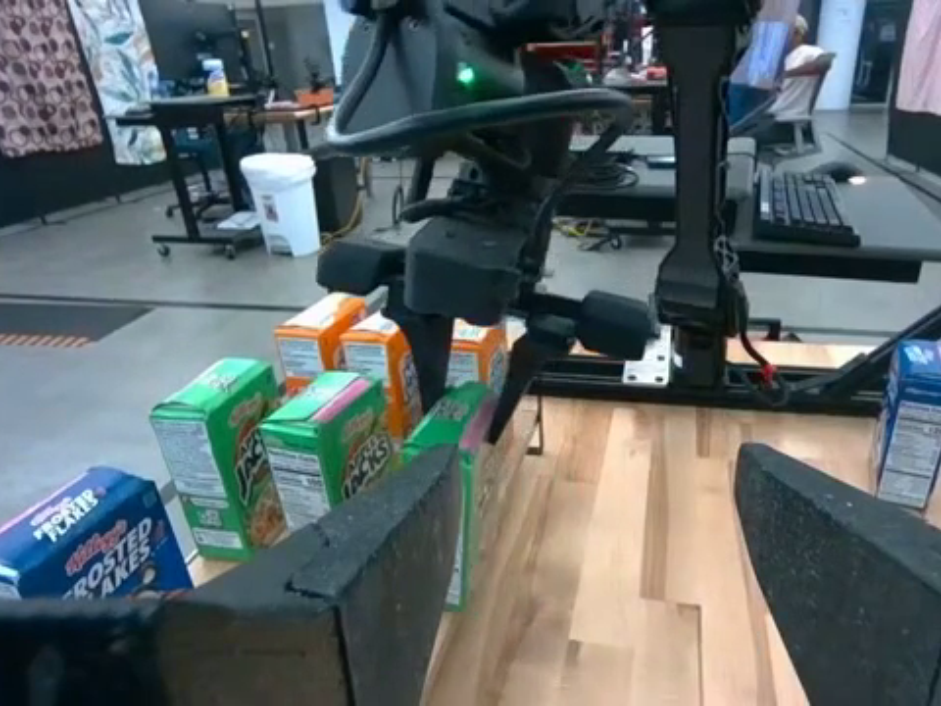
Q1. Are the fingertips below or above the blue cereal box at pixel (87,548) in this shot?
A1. above

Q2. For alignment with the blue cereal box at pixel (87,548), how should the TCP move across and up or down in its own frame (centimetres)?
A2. left 22.4 / down 12.8

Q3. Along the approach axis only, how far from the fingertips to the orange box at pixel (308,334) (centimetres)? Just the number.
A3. 37.2

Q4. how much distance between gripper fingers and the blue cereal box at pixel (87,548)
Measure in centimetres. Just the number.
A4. 29.8

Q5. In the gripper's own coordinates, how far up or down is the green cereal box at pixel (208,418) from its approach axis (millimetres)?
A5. down 111

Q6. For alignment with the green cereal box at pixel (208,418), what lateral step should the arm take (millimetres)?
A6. left 215

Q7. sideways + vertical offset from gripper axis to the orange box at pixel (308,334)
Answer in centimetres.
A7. left 19.3 / down 9.4

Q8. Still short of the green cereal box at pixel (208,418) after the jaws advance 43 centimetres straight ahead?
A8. no

